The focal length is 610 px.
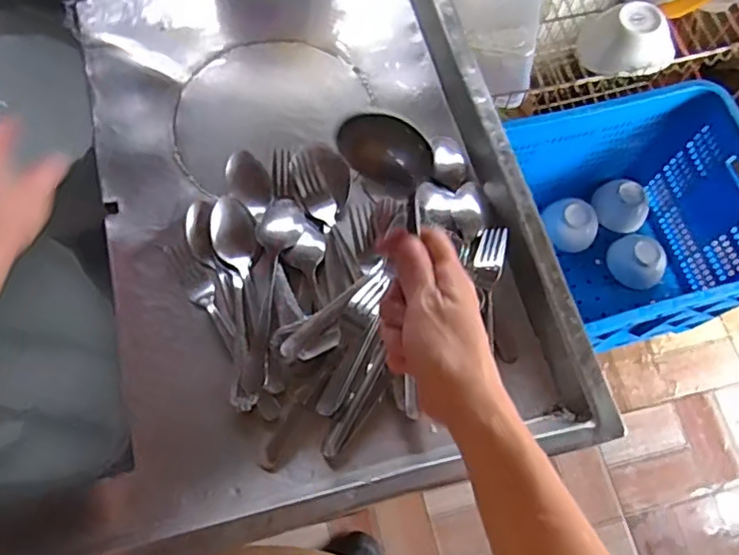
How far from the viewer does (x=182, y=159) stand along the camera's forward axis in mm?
581

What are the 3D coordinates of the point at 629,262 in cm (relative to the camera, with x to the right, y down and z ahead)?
(48.9, -2.9, 115.2)

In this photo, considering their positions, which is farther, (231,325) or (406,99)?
(406,99)

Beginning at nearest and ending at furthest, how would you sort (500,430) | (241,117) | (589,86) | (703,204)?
1. (500,430)
2. (241,117)
3. (589,86)
4. (703,204)

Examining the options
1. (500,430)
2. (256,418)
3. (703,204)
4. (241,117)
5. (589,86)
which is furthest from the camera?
(703,204)

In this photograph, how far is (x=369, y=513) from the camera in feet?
4.008

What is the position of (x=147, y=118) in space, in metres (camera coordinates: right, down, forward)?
(-0.214, -0.153, 0.590)

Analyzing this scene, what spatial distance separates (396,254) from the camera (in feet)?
1.315

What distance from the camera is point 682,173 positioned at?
3.678 feet

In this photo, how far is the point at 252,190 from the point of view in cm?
56.0

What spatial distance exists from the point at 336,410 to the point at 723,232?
0.877 meters

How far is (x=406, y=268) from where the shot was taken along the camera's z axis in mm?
396

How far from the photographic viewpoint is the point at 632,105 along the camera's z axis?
100.2 cm

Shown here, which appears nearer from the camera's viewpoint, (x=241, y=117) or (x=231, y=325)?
(x=231, y=325)

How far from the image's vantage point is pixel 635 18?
0.931 meters

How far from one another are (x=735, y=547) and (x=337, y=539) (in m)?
0.794

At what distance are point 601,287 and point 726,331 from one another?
0.416 m

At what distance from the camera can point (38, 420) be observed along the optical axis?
53.2 cm

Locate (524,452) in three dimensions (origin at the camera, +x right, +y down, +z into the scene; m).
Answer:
(0.085, 0.096, 0.336)

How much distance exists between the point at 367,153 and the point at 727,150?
858mm

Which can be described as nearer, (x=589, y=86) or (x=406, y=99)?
(x=406, y=99)

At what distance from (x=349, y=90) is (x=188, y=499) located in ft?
1.344

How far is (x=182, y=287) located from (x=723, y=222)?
0.946 m
